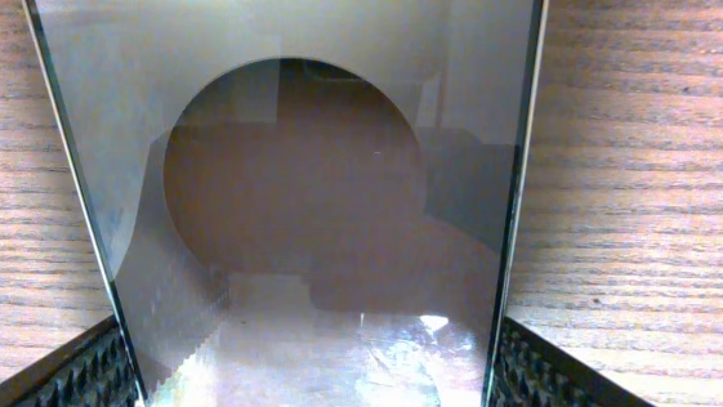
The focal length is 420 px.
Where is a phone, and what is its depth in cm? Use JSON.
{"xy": [291, 95], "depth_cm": 7.4}
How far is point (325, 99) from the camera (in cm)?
7.4
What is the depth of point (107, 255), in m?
0.09
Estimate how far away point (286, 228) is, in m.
0.08
